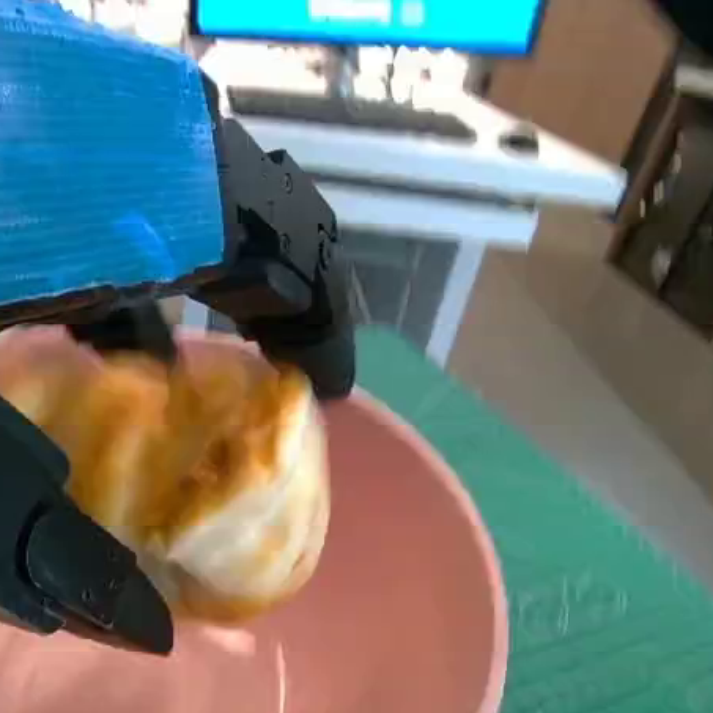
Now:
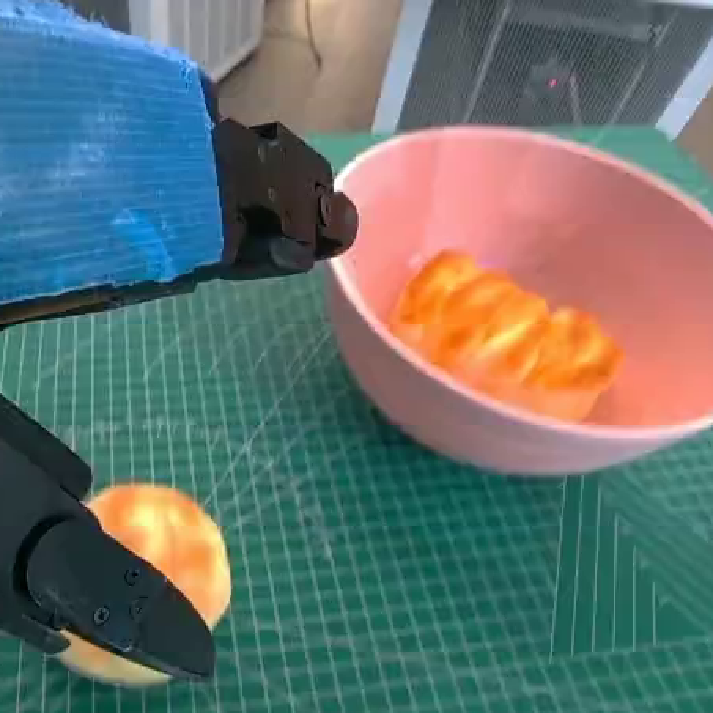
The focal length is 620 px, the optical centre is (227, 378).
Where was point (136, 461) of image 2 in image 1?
out of view
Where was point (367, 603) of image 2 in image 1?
out of view
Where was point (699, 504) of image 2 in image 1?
out of view
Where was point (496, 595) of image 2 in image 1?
out of view
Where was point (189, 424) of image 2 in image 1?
out of view
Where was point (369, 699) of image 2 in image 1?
out of view
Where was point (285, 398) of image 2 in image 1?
out of view
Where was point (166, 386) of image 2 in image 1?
out of view
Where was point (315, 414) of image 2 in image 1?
out of view
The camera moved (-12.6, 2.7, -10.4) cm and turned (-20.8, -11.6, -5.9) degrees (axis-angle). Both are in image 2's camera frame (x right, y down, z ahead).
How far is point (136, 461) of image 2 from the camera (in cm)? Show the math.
In image 1: out of view, so can't triangulate
Depth by eye ≈ 30.3 cm
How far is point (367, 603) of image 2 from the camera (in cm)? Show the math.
In image 1: out of view, so can't triangulate
Depth by eye ≈ 26.6 cm
